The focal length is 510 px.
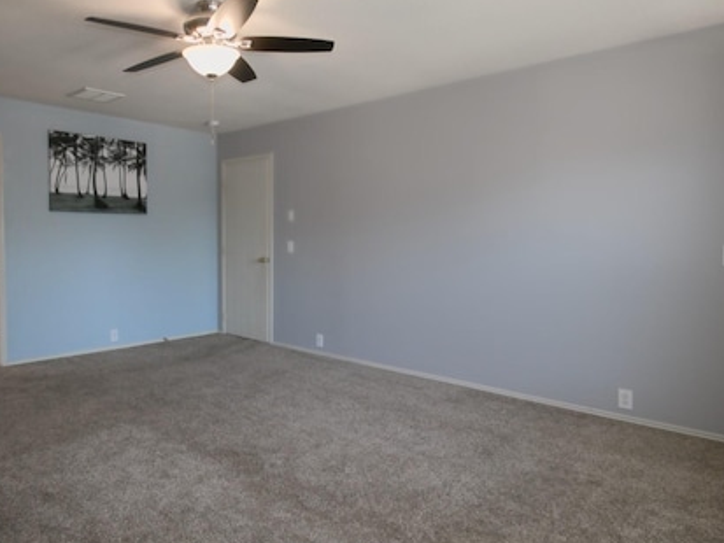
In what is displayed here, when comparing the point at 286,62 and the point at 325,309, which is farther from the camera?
the point at 325,309

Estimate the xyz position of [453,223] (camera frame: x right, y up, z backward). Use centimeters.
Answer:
(74, 41, -448)

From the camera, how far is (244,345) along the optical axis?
5.68 metres

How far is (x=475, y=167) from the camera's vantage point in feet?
14.3

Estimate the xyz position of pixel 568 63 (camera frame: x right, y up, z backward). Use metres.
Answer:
(1.43, 1.48, -3.90)

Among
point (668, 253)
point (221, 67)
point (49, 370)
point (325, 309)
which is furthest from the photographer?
point (325, 309)

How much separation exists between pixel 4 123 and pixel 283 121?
9.10ft

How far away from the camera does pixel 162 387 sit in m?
4.04

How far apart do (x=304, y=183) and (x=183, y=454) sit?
131 inches

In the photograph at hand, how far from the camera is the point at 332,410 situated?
373 cm

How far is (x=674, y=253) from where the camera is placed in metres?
3.61

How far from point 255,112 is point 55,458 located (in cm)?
376

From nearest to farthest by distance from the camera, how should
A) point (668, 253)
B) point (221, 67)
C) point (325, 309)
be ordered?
point (221, 67) < point (668, 253) < point (325, 309)

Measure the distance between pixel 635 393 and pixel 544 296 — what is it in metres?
0.84

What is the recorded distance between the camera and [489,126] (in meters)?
4.27

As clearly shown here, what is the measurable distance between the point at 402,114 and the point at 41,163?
11.6 ft

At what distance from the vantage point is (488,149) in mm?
4282

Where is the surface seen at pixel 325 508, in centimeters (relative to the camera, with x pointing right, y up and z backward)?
(-18, -110, -239)

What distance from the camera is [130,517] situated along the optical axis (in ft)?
7.15

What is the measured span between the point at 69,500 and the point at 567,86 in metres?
4.07

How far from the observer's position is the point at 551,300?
13.3ft

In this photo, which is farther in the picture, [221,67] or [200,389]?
[200,389]

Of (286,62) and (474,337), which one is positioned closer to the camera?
(286,62)
